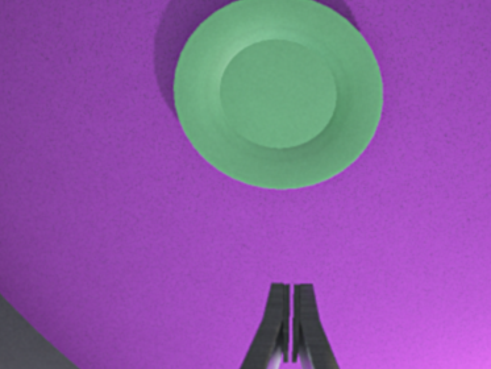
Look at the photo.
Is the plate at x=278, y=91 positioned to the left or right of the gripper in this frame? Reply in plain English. Easy: left.
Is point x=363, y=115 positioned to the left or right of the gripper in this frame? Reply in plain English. Easy: right.
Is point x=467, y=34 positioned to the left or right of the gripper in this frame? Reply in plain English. Easy: right.
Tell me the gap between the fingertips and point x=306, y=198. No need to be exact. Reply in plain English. 288 mm.
